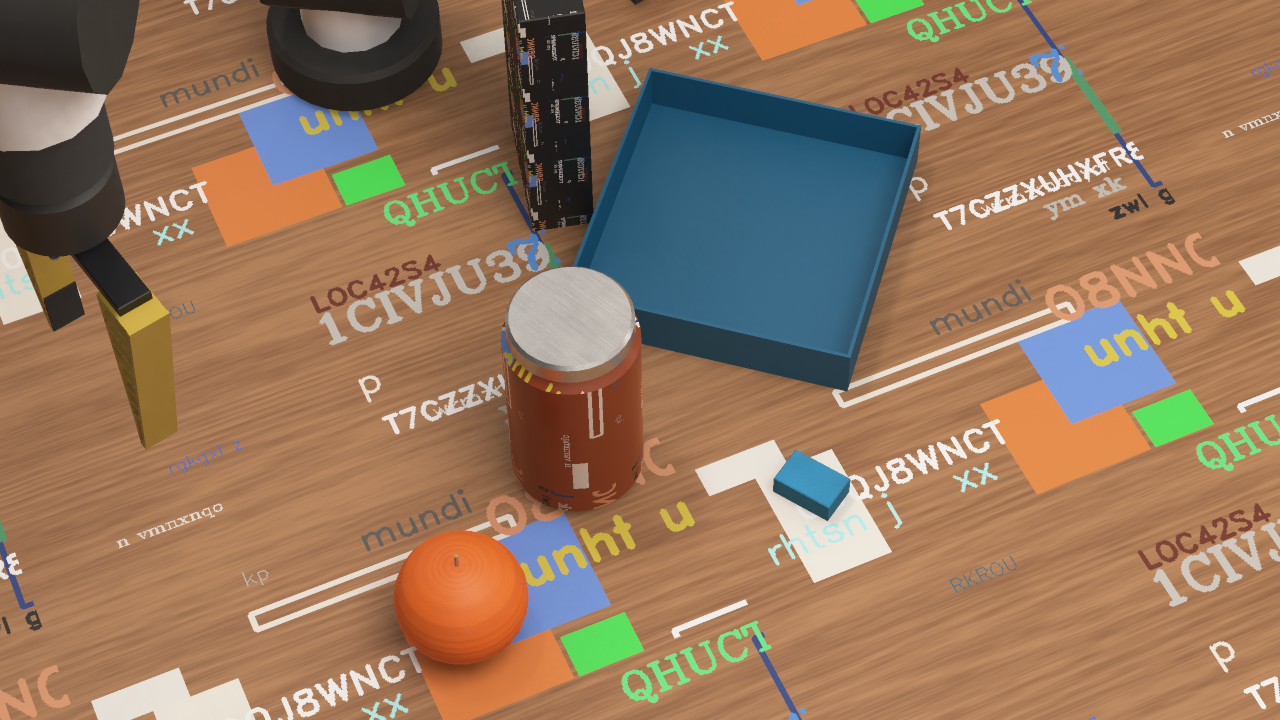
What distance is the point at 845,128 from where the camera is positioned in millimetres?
1767

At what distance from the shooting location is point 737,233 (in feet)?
5.706

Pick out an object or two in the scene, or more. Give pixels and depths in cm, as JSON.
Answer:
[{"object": "jar", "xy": [573, 388], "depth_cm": 151.7}, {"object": "box", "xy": [550, 108], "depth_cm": 165.1}]

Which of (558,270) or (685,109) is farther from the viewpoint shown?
(685,109)

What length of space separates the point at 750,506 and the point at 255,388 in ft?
1.029

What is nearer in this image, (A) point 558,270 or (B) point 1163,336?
(A) point 558,270

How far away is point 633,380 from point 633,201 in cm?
24.0

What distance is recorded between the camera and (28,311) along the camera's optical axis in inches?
67.47

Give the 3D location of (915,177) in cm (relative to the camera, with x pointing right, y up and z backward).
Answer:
(17.8, 11.8, -176.8)

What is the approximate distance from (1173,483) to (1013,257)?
189 millimetres

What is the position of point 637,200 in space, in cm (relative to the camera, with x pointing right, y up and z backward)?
(-0.2, 10.2, -175.6)

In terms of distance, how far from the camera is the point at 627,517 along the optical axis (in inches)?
63.79

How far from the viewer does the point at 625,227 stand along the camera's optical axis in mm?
1743

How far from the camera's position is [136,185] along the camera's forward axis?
5.813 ft

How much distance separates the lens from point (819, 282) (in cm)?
171.6

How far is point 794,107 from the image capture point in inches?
69.50

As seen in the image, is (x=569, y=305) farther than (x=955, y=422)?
No

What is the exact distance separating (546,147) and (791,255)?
0.173 meters
